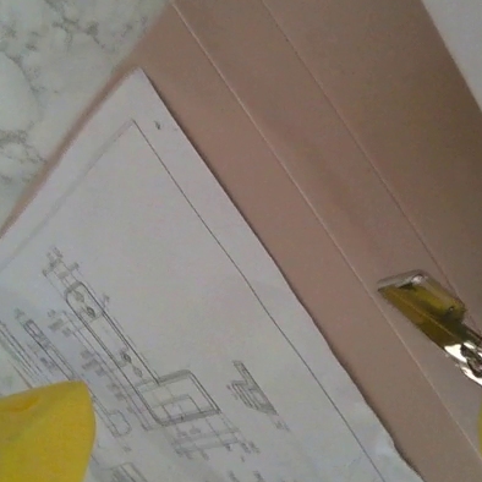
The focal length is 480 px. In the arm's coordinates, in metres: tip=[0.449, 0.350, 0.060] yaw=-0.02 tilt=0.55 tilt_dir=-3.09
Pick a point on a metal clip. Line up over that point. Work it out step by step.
Metal clip: pixel (437, 310)
Where the gripper would land: (369, 301)
Error right in the image ≈ 0.018 m
Error up in the image ≈ 0.007 m
Image right, in the arm's axes = (cos(yaw), sin(yaw)) = (cos(-0.02), sin(-0.02)) = (1.000, -0.020)
Image up, in the arm's axes = (-sin(yaw), cos(yaw)) = (0.020, 1.000)
Move = error right × image right + error up × image up = 0.018 × (1.000, -0.020) + 0.007 × (0.020, 1.000) = (0.018, 0.007) m
New position = tip + move = (0.449, 0.350) + (0.018, 0.007) = (0.467, 0.357) m
Length of the move = √(0.018² + 0.007²) = 0.019 m
Lined up before moving (within 0.02 m)? 0.019 < 0.02, so yes
